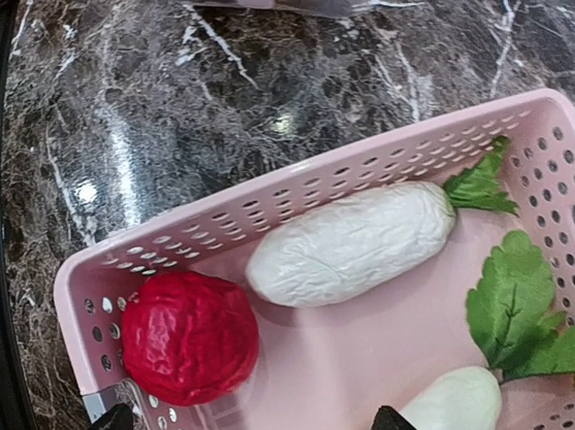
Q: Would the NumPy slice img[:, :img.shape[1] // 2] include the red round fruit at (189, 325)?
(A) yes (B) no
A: A
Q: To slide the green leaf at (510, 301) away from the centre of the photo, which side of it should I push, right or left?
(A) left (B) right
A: A
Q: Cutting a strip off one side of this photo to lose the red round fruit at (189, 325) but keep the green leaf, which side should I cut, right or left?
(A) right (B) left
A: B
